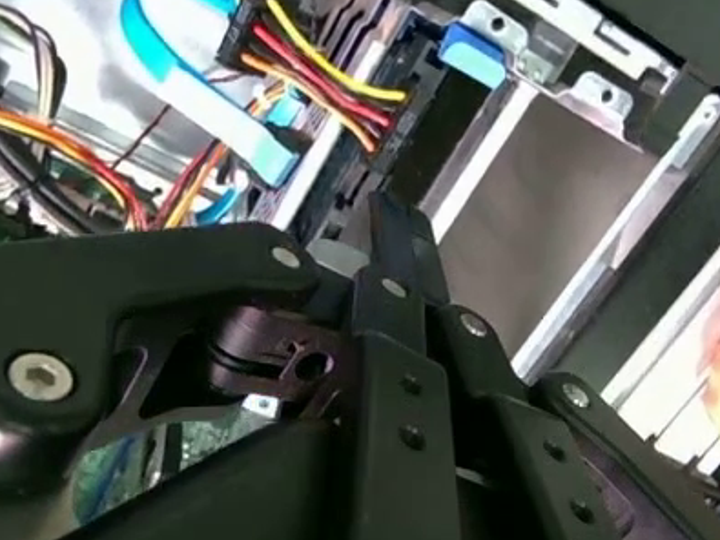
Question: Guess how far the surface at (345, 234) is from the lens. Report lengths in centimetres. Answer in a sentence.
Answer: The z-distance from the camera to the surface at (345, 234) is 19.9cm.

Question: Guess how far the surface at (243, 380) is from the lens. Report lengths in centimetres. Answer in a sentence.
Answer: The z-distance from the camera to the surface at (243, 380) is 11.2cm.

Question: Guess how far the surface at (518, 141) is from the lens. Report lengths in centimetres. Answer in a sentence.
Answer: The z-distance from the camera to the surface at (518, 141) is 31.9cm.

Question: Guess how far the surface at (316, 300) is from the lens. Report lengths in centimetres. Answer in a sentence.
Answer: The z-distance from the camera to the surface at (316, 300) is 12.0cm.

